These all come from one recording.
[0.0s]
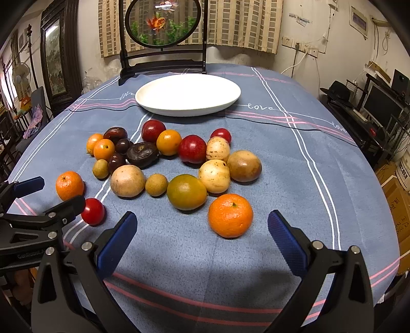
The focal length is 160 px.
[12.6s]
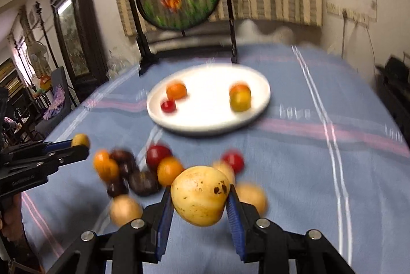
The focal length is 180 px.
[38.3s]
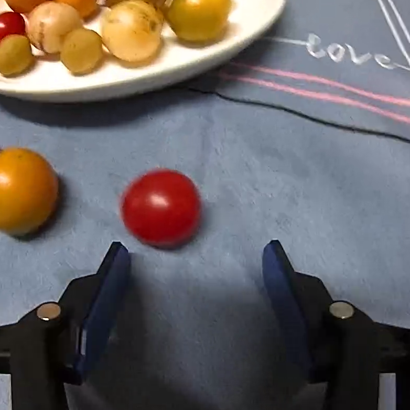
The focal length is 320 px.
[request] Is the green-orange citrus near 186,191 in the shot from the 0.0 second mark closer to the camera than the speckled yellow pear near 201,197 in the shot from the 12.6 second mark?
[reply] nope
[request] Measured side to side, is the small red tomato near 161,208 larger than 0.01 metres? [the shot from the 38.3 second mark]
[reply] yep
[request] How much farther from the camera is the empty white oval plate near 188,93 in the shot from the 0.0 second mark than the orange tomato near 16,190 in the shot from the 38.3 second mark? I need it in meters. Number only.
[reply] 0.270
